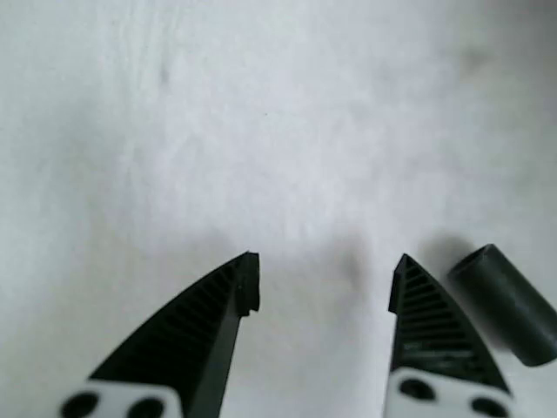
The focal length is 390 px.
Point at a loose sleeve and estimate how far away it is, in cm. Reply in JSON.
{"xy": [509, 300], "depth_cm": 12.6}
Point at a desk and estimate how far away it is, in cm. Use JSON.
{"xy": [261, 131], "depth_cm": 15.6}
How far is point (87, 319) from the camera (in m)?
0.151
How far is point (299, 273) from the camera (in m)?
0.143
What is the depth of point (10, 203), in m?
0.166
